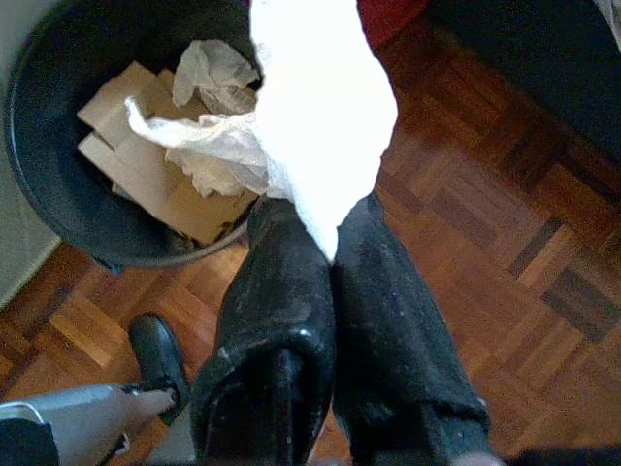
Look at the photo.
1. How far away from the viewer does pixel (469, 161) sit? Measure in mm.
667 mm
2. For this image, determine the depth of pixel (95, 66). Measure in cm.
45.6 cm
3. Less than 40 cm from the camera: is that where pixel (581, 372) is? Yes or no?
No
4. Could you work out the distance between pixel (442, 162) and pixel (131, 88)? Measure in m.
0.489 m
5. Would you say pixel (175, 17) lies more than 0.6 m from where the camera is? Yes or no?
No
